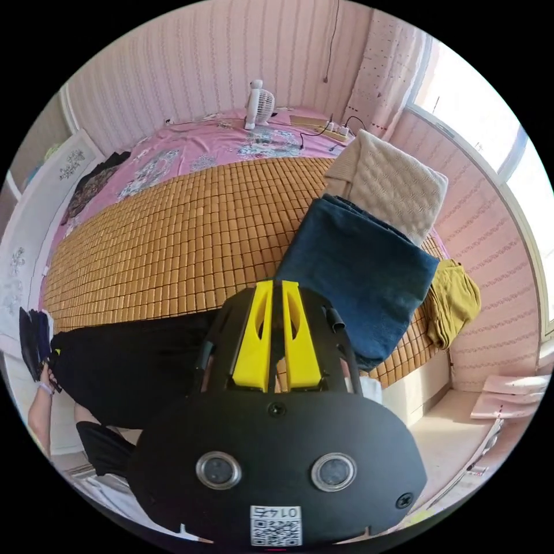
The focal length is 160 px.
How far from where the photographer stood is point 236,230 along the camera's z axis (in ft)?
1.352

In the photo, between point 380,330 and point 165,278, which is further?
point 165,278

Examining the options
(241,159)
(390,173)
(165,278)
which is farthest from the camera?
(241,159)

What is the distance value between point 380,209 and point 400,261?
4.70 inches

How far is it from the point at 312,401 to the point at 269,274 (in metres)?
0.326

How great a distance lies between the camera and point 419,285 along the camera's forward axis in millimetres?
242

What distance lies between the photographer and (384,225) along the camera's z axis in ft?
0.854

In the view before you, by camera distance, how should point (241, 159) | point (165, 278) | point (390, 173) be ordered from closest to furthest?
point (390, 173) < point (165, 278) < point (241, 159)

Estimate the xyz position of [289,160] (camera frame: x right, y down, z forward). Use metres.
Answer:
(0.044, -0.492, 0.550)

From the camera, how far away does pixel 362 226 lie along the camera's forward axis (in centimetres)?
25.4

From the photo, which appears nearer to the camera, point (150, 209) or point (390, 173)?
point (390, 173)

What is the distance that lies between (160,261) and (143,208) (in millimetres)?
291

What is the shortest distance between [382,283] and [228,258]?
344mm

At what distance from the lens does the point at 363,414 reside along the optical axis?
0.129 ft

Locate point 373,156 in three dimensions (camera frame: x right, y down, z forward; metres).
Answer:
(0.199, -0.263, 0.242)

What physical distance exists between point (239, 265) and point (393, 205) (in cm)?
37.1

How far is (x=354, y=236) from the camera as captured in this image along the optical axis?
266mm

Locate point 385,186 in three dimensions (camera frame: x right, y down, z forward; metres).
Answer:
(0.221, -0.197, 0.255)

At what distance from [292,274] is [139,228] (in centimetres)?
54.0

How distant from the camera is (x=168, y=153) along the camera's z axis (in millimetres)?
601

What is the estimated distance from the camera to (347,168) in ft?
0.942

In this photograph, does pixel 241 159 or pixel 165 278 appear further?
pixel 241 159

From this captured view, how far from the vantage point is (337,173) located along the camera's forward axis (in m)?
0.308
